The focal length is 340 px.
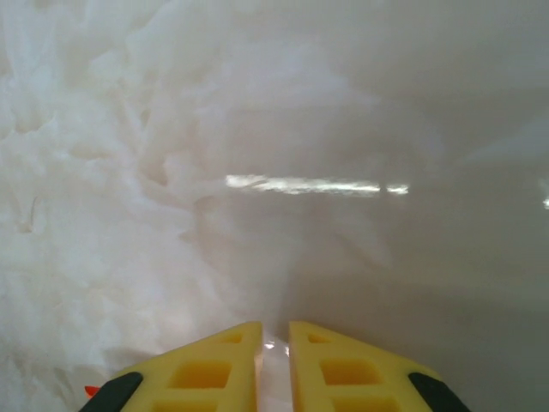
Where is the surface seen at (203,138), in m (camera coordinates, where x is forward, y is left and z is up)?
(0.097, 0.020, 0.020)

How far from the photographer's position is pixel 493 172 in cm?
6.7

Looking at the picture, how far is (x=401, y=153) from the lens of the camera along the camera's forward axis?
7.4 centimetres

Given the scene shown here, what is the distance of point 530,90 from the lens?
0.206 feet

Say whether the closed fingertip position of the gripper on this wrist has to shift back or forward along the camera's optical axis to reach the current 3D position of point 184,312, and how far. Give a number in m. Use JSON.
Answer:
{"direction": "forward", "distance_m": 0.018}

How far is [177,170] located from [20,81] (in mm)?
86

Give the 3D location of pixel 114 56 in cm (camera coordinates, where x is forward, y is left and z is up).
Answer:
(10.8, 5.2, 4.9)

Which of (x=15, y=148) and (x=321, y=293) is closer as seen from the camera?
(x=321, y=293)

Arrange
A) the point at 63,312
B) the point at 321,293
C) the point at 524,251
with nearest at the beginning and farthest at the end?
1. the point at 524,251
2. the point at 321,293
3. the point at 63,312

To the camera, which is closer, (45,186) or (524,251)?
(524,251)

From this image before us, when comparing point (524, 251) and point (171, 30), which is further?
point (171, 30)

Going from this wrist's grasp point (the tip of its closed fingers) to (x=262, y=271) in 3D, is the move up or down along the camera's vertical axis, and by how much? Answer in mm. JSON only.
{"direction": "up", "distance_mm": 18}

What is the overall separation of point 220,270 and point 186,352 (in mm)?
32

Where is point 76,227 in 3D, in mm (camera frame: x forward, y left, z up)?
(130, 77, -7)

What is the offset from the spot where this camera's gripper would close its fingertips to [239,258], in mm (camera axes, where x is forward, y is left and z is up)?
(5, 11, 21)

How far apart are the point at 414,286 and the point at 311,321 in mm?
29

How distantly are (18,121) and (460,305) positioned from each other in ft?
0.555

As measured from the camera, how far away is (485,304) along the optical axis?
71 mm

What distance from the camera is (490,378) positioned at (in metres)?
0.073

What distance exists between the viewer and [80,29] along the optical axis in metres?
0.113

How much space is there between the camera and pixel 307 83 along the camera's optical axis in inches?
3.20

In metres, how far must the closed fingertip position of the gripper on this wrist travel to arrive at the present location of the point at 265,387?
0.020

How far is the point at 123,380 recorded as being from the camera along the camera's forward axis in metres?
0.061

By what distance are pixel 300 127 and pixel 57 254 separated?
0.388 feet

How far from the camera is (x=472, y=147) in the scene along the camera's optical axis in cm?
6.8

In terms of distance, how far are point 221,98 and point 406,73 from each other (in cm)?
4.8

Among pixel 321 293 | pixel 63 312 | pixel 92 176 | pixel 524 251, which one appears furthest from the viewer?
pixel 63 312
